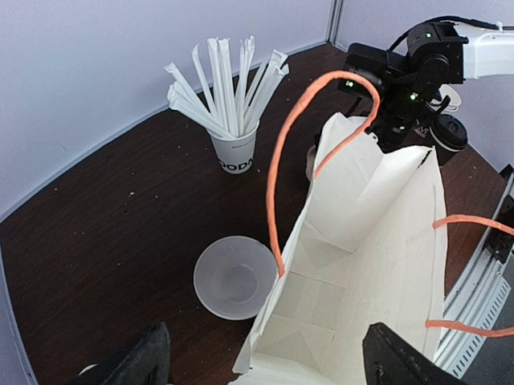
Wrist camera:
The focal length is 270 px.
How far is the open paper bag at pixel (361,241) from where the fingertips are? (in metres) Answer: About 0.319 m straight-line.
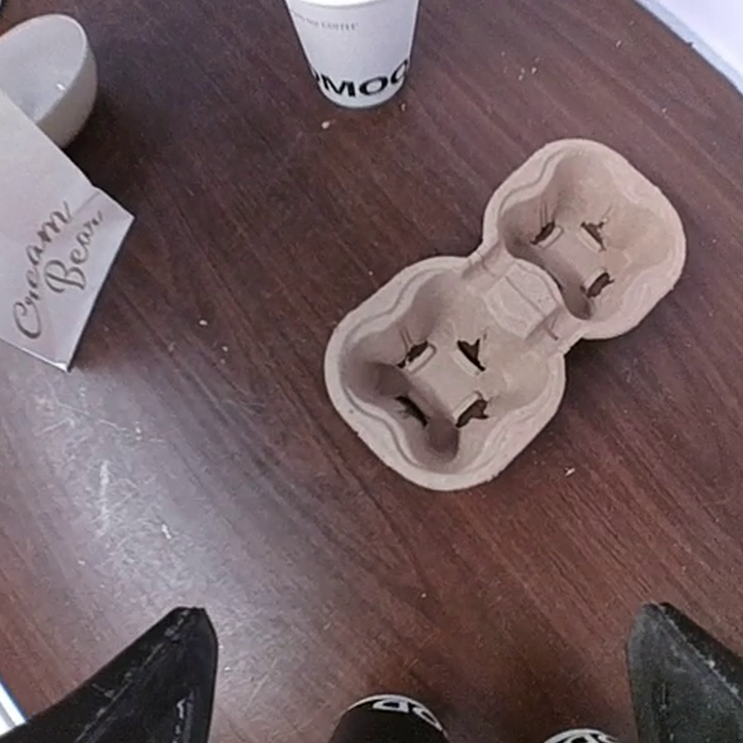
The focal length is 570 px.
How far is the pulp cup carrier at pixel (505,315) from where the fingertips are? (in metres) Answer: About 0.206 m straight-line.
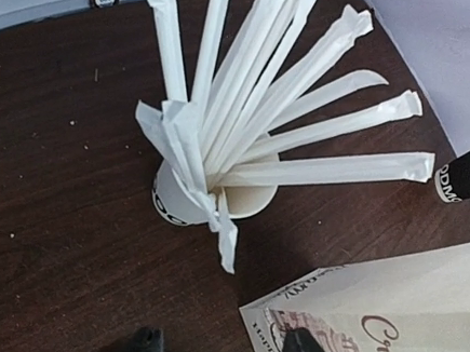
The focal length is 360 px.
How far is the bag at pixel (340,332) from where the fingertips are? (in metres) Answer: About 0.157 m straight-line.
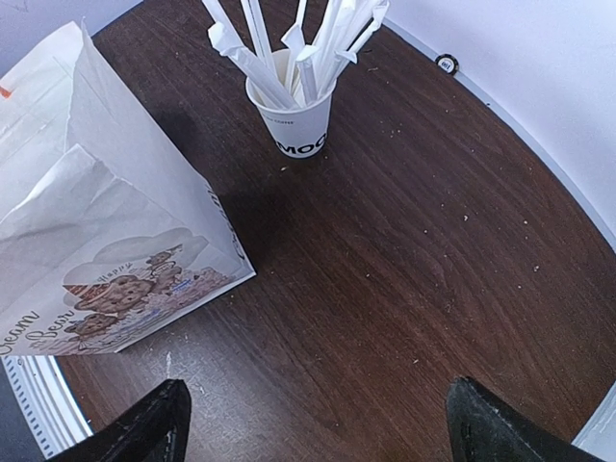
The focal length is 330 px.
How far is the bag at pixel (96,213) from where the fingertips are? (in metres) Answer: About 0.121 m straight-line.
